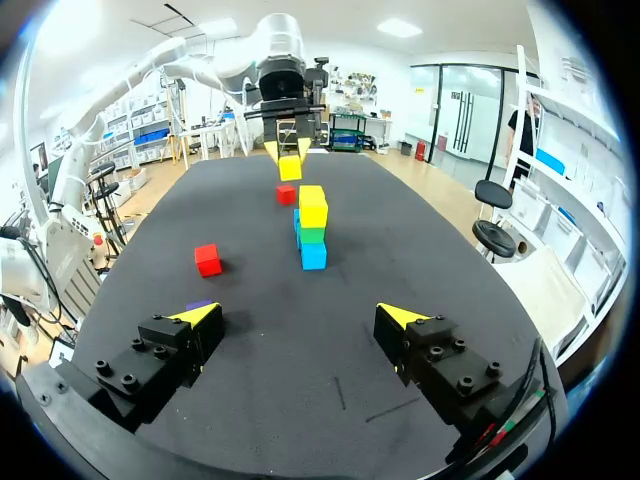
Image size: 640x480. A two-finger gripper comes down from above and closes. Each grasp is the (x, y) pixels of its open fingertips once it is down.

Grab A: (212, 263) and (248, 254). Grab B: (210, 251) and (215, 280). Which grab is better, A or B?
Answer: B

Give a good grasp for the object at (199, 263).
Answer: [[192, 269], [228, 261]]

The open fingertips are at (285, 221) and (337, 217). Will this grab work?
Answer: Yes

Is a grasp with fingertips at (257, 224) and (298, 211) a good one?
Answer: No

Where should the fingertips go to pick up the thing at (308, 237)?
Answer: [[291, 218], [331, 217]]

